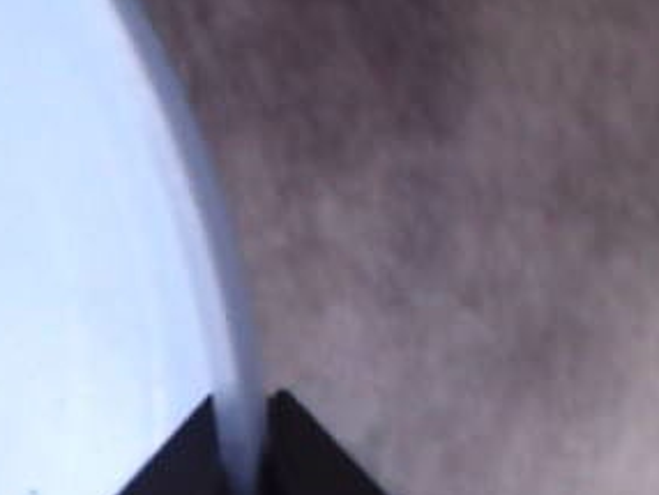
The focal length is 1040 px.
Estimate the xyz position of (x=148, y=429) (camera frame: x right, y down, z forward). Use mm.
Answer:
(-23, 23, 135)

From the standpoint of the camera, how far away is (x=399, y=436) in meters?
0.199

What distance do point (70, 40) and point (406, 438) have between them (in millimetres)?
105

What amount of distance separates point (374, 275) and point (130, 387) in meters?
0.072

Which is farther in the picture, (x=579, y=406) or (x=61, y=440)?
(x=579, y=406)

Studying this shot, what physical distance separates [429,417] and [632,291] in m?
0.044

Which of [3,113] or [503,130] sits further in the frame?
[503,130]

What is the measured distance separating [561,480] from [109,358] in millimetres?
88

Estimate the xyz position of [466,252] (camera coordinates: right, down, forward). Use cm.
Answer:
(2.4, 0.1, 18.9)

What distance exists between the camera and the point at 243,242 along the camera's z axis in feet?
0.689

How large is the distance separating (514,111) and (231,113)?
58 mm

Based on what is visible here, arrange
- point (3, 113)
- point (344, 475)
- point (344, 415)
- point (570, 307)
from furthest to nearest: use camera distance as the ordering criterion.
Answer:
point (344, 415) > point (570, 307) > point (3, 113) > point (344, 475)

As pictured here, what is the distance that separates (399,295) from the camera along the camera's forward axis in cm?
19.5

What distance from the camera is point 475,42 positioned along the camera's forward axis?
7.23 inches

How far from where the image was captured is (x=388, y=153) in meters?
0.194

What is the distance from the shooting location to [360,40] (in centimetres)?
19.3

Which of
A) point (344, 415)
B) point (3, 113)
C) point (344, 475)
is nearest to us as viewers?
point (344, 475)

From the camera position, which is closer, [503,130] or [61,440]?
[61,440]

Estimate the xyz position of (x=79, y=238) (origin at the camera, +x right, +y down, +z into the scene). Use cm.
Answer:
(-3.3, -0.1, 13.5)

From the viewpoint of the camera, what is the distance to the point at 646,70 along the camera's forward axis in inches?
6.76

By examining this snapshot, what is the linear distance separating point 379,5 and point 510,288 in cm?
5.7

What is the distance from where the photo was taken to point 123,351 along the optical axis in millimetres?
135

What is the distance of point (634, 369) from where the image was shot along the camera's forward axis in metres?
0.178
